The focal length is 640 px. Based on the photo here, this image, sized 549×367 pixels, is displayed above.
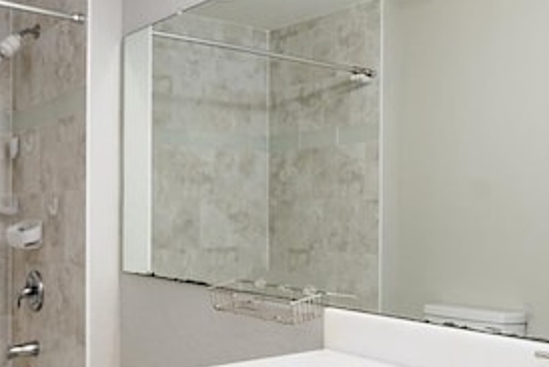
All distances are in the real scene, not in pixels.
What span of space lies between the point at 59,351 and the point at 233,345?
975mm

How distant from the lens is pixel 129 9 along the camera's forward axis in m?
2.48

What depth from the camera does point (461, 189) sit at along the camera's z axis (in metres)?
1.49

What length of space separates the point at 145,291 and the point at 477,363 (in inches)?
51.7

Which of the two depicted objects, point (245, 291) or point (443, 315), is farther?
point (245, 291)

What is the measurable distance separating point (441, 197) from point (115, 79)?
4.78ft

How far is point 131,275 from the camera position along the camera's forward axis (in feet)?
7.91

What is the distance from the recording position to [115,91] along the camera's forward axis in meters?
2.48

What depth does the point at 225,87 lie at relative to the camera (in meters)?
2.17

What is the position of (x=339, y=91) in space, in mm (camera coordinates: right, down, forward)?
(162, -241, 1776)

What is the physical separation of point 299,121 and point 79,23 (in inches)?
44.3

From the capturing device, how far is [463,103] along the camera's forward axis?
1501 millimetres

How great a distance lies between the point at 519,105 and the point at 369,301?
55cm

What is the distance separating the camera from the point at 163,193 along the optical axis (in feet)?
7.77

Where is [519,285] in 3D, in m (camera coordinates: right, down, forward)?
(0.48, 0.21, 1.37)

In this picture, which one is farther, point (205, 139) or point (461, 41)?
point (205, 139)

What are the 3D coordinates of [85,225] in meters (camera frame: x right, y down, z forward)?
(-0.73, 0.16, 2.40)

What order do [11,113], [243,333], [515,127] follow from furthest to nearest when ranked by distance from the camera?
[11,113], [243,333], [515,127]

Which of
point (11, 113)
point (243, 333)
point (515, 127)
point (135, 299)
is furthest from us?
point (11, 113)

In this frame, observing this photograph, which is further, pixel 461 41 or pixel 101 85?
pixel 101 85

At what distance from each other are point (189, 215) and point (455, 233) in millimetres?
1042

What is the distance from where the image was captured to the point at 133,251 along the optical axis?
2420 mm

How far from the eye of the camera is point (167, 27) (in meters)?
2.31
